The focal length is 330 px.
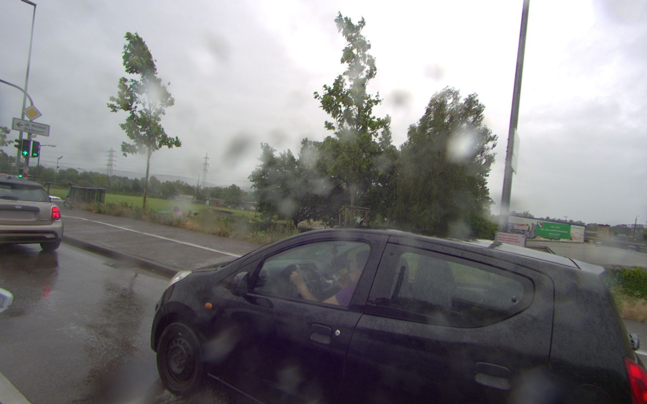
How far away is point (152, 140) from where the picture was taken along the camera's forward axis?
16.5m

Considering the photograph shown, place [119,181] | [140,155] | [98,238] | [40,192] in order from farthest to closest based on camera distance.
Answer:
[119,181] > [140,155] > [98,238] > [40,192]

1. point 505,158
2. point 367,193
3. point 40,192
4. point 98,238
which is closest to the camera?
point 40,192

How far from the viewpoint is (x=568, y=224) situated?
153 feet

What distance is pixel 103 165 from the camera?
1960 centimetres

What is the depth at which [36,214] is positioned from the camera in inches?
250

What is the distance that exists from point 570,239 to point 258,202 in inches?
1704

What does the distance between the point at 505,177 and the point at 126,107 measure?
16.0m

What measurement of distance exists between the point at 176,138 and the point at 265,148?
27.7 m

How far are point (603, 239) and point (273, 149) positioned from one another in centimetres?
4757

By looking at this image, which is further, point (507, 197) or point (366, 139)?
point (366, 139)

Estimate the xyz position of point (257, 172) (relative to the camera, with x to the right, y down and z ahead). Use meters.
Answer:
(-8.87, -4.93, 44.08)

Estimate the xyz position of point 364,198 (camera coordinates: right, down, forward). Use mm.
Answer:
(4691, -1410, 39374)

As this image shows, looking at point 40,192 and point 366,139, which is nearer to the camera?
point 40,192

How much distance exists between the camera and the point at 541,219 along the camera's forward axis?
1896 inches

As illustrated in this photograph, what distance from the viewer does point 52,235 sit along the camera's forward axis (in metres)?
6.53

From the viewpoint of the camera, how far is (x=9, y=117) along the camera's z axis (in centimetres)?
1684

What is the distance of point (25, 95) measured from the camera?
22132 millimetres

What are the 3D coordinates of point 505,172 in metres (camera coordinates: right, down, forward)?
(3.97, -0.83, 7.31)

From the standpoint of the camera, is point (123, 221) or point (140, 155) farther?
point (140, 155)

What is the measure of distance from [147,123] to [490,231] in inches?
1974

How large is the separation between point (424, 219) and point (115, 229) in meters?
26.6

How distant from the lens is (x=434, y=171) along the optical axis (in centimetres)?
3307
